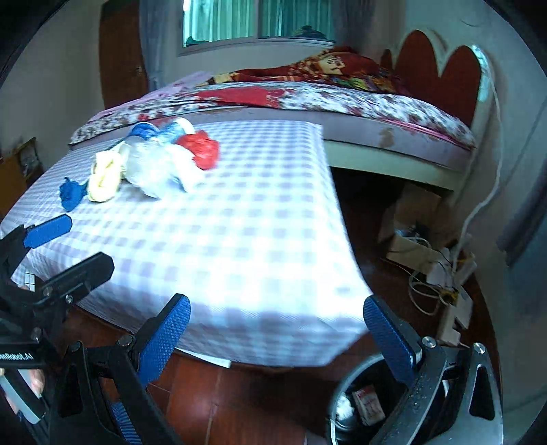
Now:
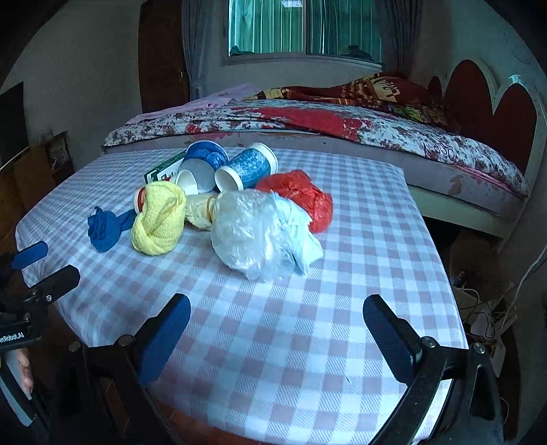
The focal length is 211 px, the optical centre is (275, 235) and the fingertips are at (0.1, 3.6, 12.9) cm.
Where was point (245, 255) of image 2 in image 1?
[143, 178]
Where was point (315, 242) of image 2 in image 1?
[197, 171]
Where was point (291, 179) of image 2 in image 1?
[191, 136]
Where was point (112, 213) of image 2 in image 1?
[76, 182]
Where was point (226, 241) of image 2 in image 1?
[134, 173]
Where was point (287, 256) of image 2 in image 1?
[172, 179]
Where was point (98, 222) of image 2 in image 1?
[67, 188]
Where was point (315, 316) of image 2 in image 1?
[186, 213]
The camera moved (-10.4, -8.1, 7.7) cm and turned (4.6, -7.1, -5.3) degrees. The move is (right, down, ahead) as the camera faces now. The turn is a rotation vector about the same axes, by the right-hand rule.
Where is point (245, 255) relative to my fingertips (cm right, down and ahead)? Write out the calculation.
Match in image 1: (143, 178)
Lens distortion: too large to triangulate
Estimated depth ≈ 15.7 cm
Right of the camera = (x - centre x) · depth / focal length = (245 - 275) · 15.7 / 211 = -2.2 cm
Down from the camera = (y - centre y) · depth / focal length = (255 - 235) · 15.7 / 211 = 1.5 cm
Offset = (right, down, depth) - fingertips = (-2.2, 1.5, 15.7) - (0.1, 3.6, 12.9) = (-2.3, -2.1, 2.8) cm
Between the fingers? no
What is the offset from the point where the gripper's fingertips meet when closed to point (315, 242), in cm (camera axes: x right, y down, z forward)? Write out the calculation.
Match in image 1: (197, 171)
Lens distortion: too large to triangulate
Estimated depth ≈ 20.2 cm
Right of the camera = (x - centre x) · depth / focal length = (315 - 275) · 20.2 / 211 = 3.8 cm
Down from the camera = (y - centre y) · depth / focal length = (242 - 235) · 20.2 / 211 = 0.7 cm
Offset = (right, down, depth) - fingertips = (3.8, 0.7, 20.2) - (0.1, 3.6, 12.9) = (3.7, -2.9, 7.3) cm
Between the fingers? no
